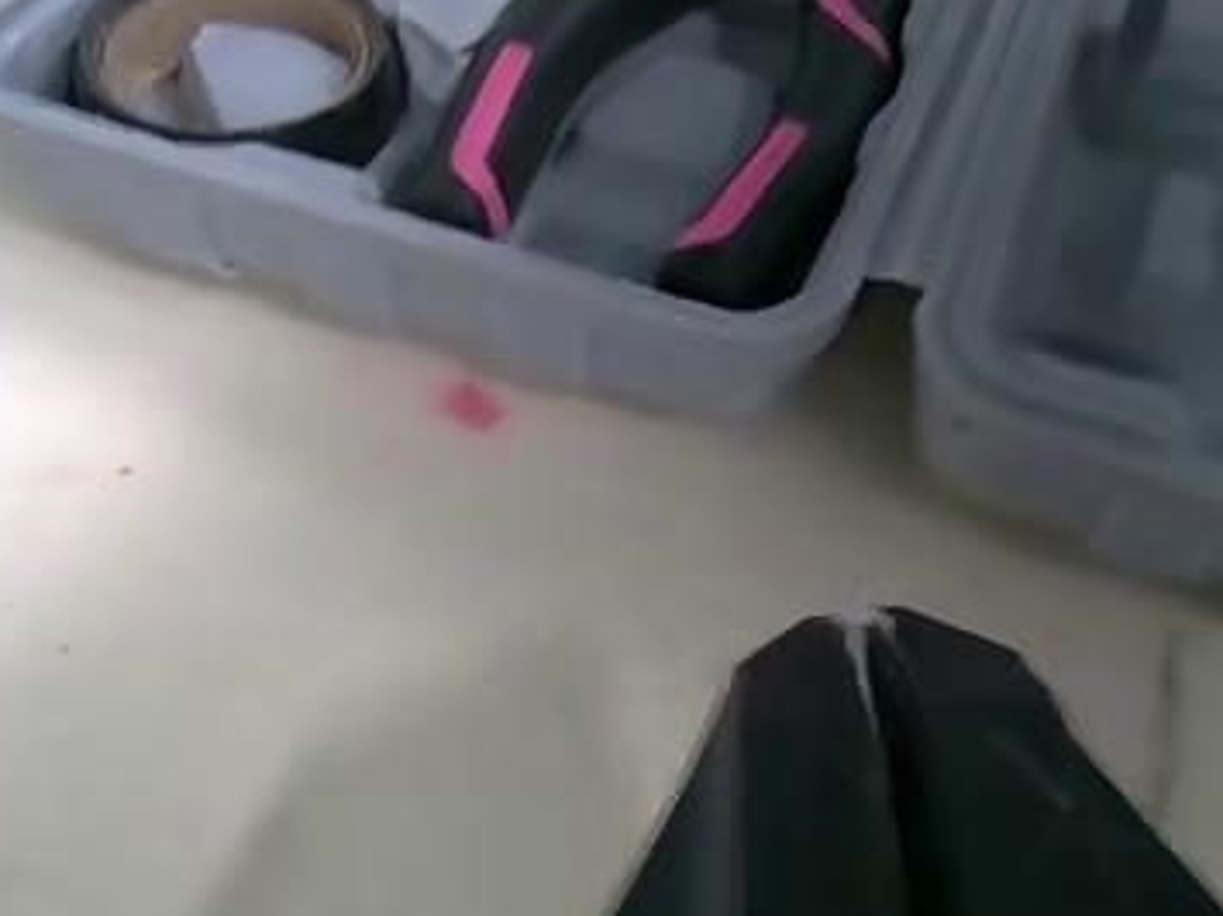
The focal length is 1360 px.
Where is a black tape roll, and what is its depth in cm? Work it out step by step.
Pixel: (136, 29)
Edge pixels: (79, 24), (403, 72)
Size in pixels = sqrt((403 - 79)**2 + (72 - 24)**2) = 328 px
Real size ~ 4.6 cm
Depth = focal length * real size / size in pixels = 1360 * 4.6 / 328 = 19.1 cm
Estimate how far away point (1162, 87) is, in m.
0.214
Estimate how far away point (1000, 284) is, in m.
0.165
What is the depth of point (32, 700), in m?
0.145
